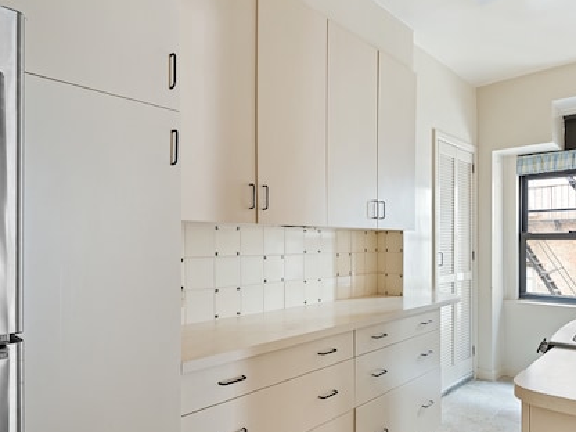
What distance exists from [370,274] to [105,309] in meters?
2.12

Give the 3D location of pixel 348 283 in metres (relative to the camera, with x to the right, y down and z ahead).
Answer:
(0.41, 0.46, 2.83)

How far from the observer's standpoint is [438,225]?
3.29m

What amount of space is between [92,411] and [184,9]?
1.39m

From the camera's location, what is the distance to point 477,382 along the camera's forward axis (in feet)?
11.9

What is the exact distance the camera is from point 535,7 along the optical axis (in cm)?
261

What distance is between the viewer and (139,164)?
132cm

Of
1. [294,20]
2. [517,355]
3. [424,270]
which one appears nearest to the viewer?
[294,20]

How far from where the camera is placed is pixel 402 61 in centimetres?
281

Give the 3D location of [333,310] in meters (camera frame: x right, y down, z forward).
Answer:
(0.25, 0.53, 2.31)

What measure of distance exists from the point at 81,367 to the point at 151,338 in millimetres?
204

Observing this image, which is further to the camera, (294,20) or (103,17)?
(294,20)

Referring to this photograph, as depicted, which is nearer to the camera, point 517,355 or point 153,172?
point 153,172

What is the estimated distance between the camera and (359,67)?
243 cm

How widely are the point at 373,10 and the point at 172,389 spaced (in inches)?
95.0

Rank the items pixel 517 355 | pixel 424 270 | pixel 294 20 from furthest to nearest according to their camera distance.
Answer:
pixel 517 355
pixel 424 270
pixel 294 20

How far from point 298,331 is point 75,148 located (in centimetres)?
106

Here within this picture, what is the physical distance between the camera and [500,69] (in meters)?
3.55

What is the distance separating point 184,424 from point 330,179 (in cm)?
133

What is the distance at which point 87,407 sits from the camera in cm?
117

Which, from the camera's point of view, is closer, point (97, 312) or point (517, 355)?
point (97, 312)

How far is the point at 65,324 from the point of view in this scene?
3.78 ft

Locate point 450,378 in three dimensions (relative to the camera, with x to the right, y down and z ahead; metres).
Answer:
(1.36, 1.36, 3.38)
